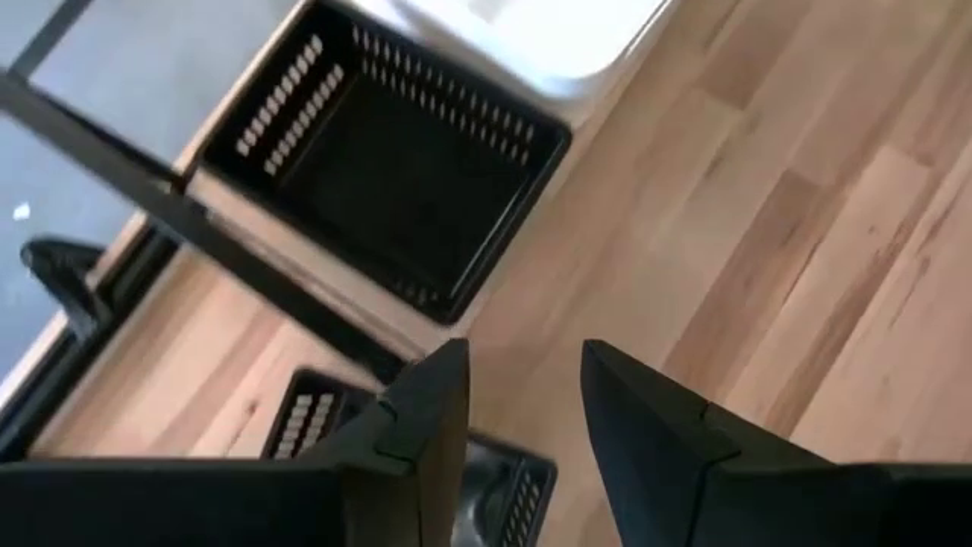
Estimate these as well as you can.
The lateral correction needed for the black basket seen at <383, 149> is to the left.
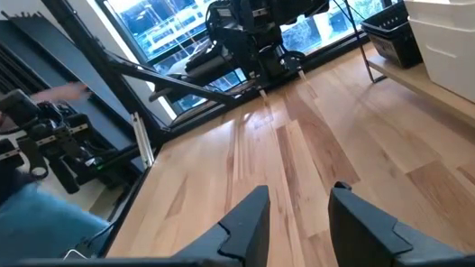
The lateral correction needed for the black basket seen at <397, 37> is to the right.
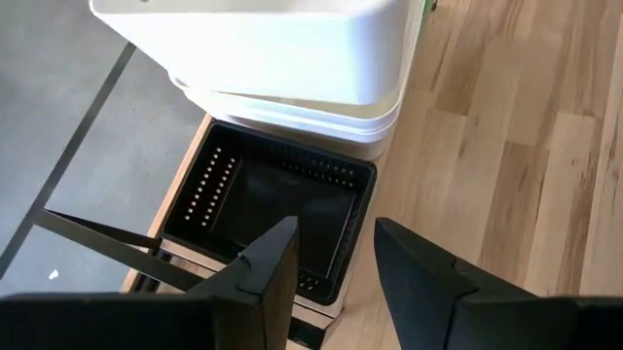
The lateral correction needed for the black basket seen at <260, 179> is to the left.
